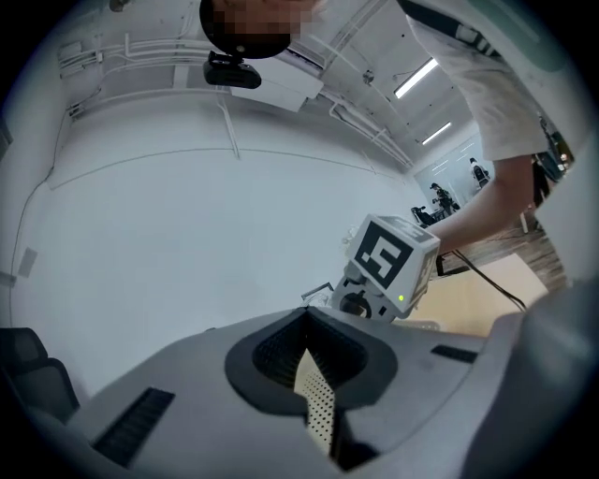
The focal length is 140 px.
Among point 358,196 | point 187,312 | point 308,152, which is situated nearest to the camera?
point 187,312

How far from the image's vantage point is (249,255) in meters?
0.767

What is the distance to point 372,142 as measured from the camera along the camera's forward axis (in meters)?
2.849

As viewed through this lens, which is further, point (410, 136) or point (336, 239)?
point (410, 136)

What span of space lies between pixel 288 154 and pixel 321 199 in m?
0.535

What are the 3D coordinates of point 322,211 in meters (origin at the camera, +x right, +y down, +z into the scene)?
(0.182, -0.223, 1.184)

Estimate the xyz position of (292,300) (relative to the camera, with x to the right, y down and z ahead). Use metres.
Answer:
(-0.052, 0.379, 0.808)

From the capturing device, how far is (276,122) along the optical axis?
1.326 m

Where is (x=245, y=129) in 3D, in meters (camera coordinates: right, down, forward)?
(-0.509, -0.999, 1.065)

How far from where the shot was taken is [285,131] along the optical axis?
1.341 m

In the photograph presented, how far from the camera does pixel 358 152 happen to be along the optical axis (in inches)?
86.39

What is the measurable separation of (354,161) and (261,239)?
1.899 metres

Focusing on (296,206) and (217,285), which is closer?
(217,285)

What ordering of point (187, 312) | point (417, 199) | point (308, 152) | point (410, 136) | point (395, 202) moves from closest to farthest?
1. point (187, 312)
2. point (308, 152)
3. point (395, 202)
4. point (410, 136)
5. point (417, 199)

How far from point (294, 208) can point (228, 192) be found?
46.9cm

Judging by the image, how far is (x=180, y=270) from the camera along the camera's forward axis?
554 mm

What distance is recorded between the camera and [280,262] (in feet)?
2.788

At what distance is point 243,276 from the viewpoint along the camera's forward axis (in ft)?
2.345

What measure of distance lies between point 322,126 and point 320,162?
1.001m

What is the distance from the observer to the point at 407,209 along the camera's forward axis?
253.5 cm

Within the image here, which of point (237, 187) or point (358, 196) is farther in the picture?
point (358, 196)

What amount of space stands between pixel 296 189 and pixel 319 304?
2.883ft

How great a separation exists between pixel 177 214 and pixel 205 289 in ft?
1.410
